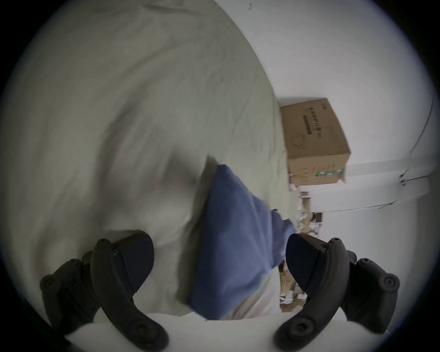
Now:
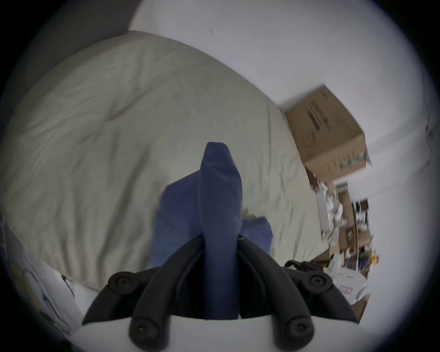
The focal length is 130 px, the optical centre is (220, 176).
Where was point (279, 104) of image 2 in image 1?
[279, 98]
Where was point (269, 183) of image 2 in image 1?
[273, 165]
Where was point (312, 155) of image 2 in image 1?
[297, 154]
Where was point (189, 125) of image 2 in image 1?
[227, 65]
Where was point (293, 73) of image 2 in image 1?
[306, 78]
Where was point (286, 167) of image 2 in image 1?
[280, 156]
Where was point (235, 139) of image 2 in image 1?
[257, 107]
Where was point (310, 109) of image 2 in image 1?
[306, 114]
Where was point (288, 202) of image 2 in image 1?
[280, 190]
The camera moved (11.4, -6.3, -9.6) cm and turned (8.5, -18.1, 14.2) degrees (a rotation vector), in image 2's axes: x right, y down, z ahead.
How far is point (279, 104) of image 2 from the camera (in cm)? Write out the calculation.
Same point in image 1: (279, 98)
Lens distortion: too large to triangulate
Depth ~ 98.2 cm
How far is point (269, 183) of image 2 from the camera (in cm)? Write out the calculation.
Same point in image 1: (273, 165)
Lens distortion: small
Without the rotation = (273, 165) rotated by (-8.5, 18.1, -14.2) degrees = (326, 163)
Shift in x = 326 - 269 = 57 px
Pixels from centre = 326 - 220 = 106 px
Depth = (focal length * move right - pixels from centre * move ahead) / shift = (130 * 11.4 - 106 * (-9.6)) / 57 = (1482 - (-1017.6)) / 57 = 2499.6 / 57 = 43.9 cm
